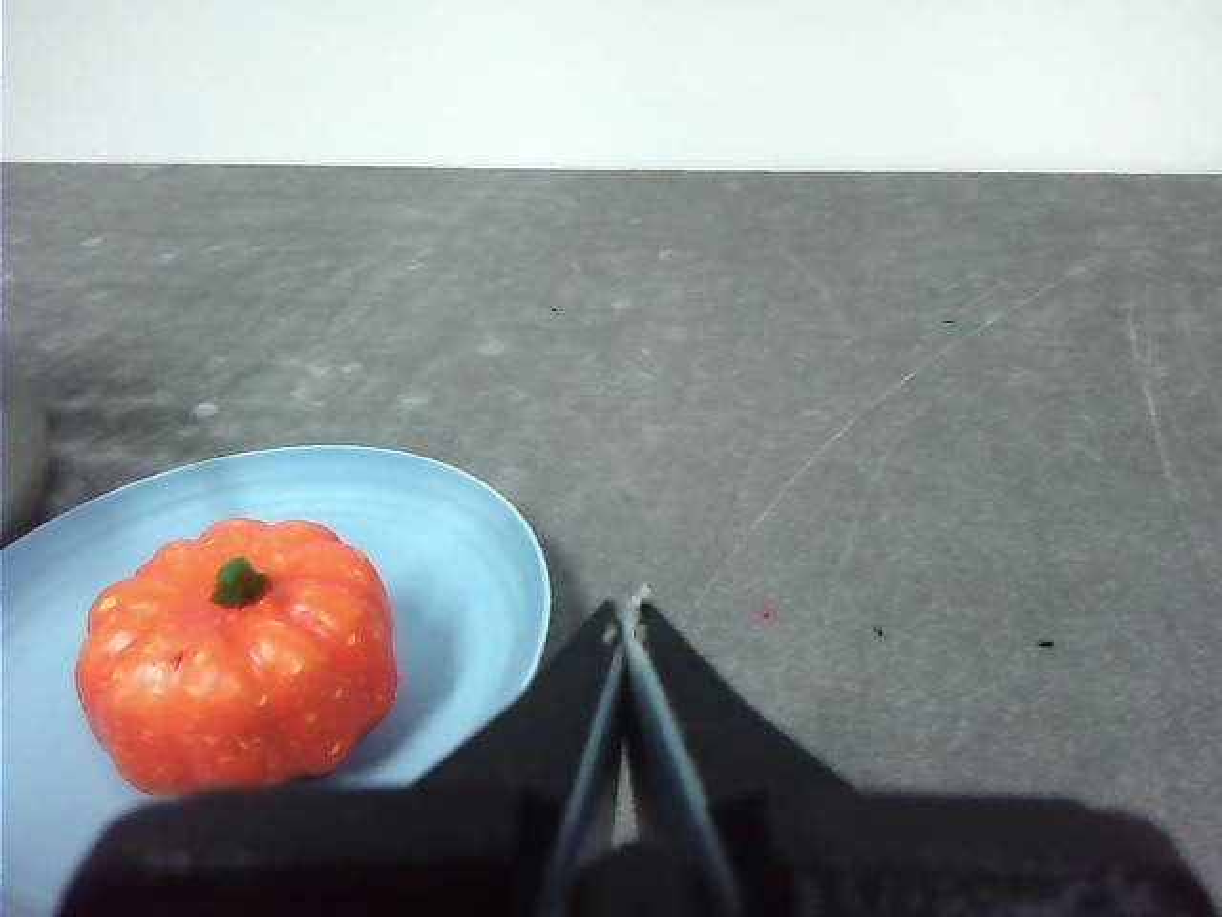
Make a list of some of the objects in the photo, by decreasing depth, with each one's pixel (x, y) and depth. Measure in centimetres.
1. gray round object: [23, 447]; 32.1 cm
2. light blue plate: [464, 575]; 31.0 cm
3. orange toy pumpkin: [243, 652]; 21.4 cm

